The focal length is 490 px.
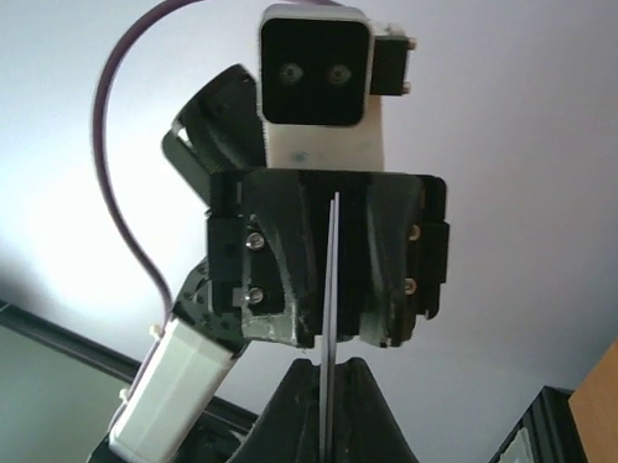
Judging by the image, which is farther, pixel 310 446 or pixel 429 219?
pixel 429 219

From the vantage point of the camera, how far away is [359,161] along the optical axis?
8.32 inches

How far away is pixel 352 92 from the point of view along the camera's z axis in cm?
18.2

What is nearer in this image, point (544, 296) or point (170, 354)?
point (170, 354)

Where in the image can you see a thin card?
(332, 276)

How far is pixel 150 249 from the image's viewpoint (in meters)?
0.746

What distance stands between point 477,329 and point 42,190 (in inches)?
26.98

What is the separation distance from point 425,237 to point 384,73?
0.069 meters

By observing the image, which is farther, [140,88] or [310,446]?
[140,88]

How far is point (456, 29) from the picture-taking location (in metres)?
0.530

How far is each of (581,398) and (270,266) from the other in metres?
0.543

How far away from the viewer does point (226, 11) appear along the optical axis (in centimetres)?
57.0

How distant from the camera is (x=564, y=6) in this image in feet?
1.617

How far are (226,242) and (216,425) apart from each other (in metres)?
0.340

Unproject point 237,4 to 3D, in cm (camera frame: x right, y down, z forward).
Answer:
(-8.5, -26.8, 56.3)

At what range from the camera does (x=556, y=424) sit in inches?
23.78

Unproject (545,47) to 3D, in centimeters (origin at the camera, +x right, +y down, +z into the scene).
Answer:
(26.0, -20.2, 51.3)

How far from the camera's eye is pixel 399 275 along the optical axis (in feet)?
0.434
